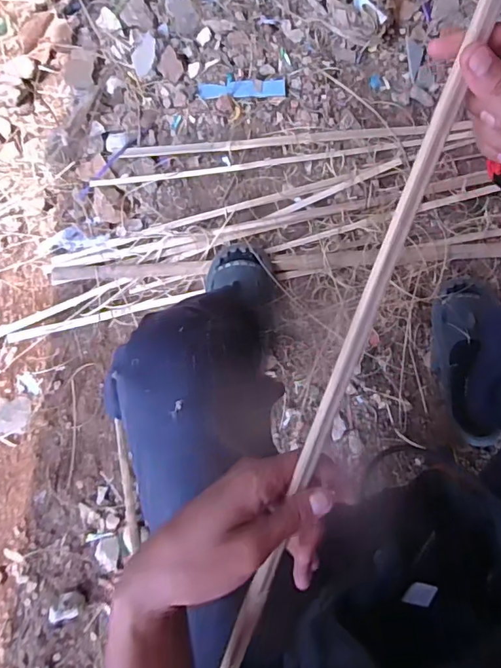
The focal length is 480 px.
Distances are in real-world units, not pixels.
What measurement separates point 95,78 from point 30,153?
212 millimetres

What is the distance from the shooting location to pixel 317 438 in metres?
0.367

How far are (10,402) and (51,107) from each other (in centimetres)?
61.9

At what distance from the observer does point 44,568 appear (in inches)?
39.27

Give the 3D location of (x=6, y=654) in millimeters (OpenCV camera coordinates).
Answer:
(-369, 483, 996)

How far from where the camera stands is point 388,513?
1.569 ft

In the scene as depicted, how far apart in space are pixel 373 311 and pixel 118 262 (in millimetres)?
780

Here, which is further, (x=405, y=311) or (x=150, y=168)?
(x=150, y=168)

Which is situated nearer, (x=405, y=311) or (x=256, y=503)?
(x=256, y=503)

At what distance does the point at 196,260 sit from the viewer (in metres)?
0.982

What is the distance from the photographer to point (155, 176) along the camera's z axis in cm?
101.0

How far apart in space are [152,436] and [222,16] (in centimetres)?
97.2

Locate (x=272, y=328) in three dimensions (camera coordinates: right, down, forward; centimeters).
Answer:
(5.2, -2.9, 93.8)

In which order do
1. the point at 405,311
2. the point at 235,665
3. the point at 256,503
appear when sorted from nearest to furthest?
the point at 256,503, the point at 235,665, the point at 405,311

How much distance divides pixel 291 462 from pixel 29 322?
0.820 meters

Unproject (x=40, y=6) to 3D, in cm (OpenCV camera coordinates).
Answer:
(-48.3, -78.0, 108.3)

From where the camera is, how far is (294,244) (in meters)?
0.947

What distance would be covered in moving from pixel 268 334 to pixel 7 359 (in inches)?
20.17

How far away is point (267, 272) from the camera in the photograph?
89.1cm

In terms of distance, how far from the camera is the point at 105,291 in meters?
1.016

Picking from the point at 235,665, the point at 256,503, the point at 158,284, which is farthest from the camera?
the point at 158,284

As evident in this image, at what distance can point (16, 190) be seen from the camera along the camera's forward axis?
1.069 m
